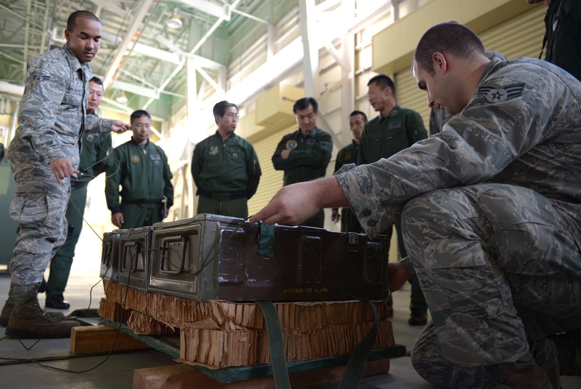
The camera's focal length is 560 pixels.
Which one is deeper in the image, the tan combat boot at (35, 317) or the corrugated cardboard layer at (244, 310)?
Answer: tan combat boot
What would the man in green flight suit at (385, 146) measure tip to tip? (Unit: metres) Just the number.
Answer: 1.63
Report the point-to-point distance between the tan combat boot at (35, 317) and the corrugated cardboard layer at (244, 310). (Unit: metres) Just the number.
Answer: 1.34
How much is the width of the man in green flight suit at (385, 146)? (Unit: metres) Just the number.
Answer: 0.49
